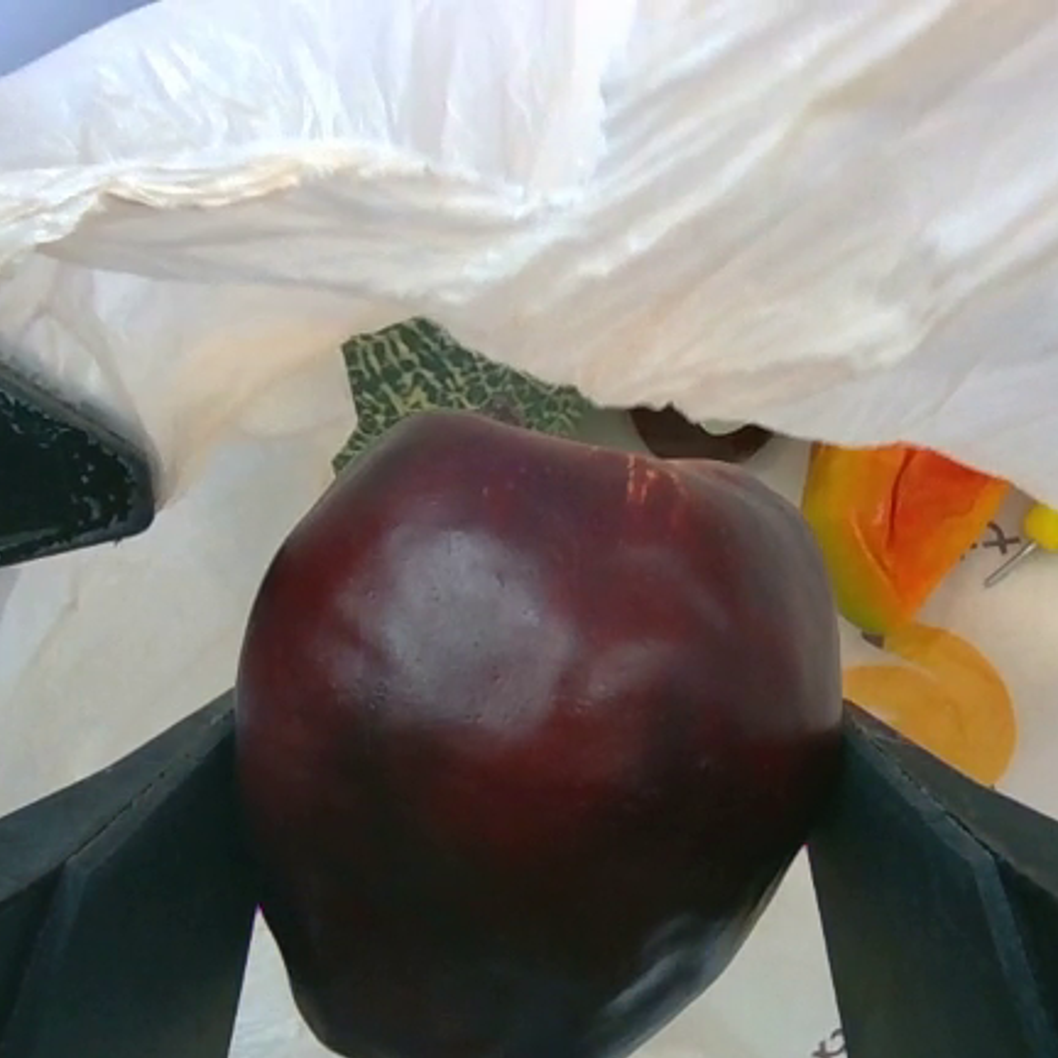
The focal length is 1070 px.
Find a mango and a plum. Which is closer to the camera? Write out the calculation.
Mango: at (887, 525), depth ≈ 28.0 cm
Plum: at (535, 738), depth ≈ 10.1 cm
Compare the depths: 10.1 < 28.0
Closer: plum
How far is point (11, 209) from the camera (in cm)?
12.6
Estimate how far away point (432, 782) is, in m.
0.103
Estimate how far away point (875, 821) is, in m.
0.114
